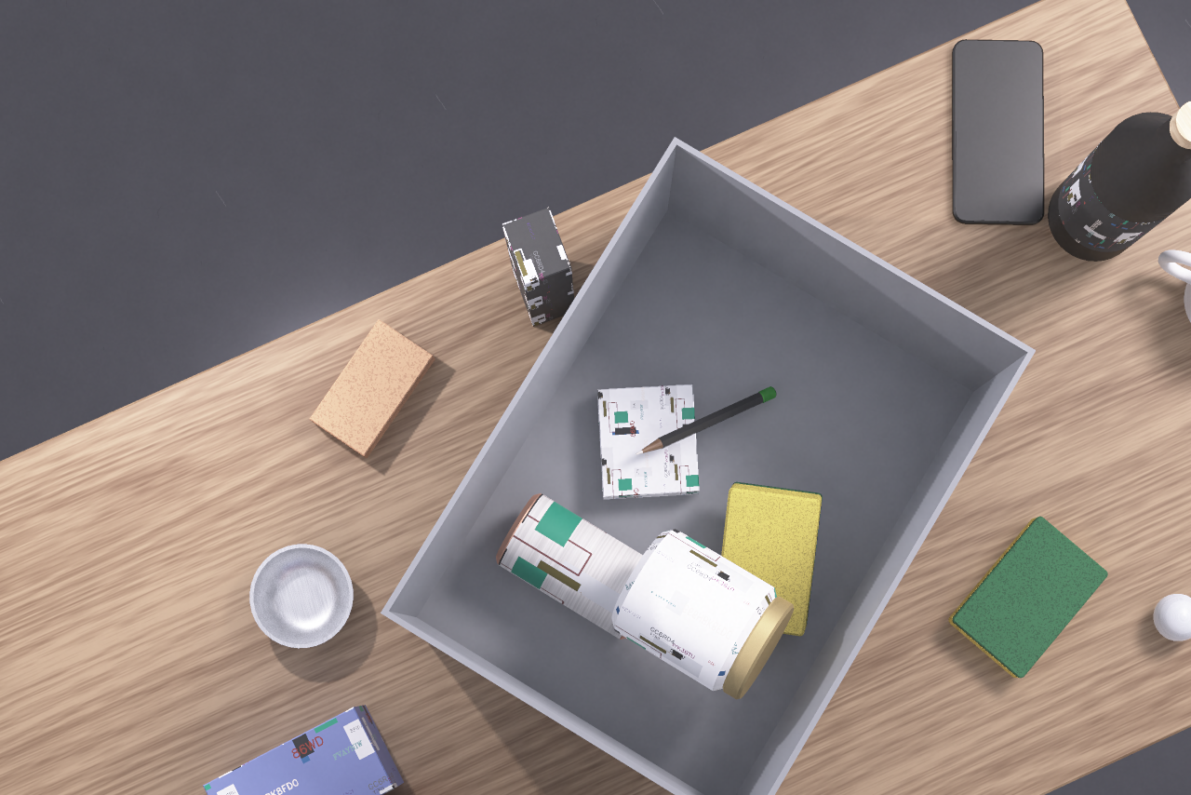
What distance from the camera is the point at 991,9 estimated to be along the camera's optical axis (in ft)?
8.244

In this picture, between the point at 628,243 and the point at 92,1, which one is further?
the point at 92,1

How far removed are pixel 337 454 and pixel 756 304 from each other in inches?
14.35

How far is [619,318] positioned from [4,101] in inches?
44.95

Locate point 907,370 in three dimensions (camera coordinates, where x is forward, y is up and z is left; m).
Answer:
(1.679, 0.022, -0.255)

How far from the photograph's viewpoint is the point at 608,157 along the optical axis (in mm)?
2491

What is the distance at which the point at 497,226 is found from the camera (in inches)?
97.69

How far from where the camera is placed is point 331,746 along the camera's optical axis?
1.567 m

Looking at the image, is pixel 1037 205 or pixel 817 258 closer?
pixel 817 258

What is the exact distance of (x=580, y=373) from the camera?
168.0cm

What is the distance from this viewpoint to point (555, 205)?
2484 millimetres

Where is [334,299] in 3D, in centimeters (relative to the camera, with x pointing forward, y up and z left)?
(247.1, 11.8, 31.4)

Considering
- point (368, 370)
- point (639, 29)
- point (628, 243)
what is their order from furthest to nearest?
point (639, 29) > point (368, 370) > point (628, 243)

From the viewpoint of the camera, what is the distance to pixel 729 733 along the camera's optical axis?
5.390ft

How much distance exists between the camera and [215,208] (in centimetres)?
248.6

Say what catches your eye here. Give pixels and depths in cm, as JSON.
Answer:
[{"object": "jar", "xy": [701, 613], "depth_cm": 149.5}, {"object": "ball", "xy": [1173, 617], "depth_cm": 162.0}]

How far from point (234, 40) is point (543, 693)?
3.826 feet

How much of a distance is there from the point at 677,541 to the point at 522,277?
0.227 m
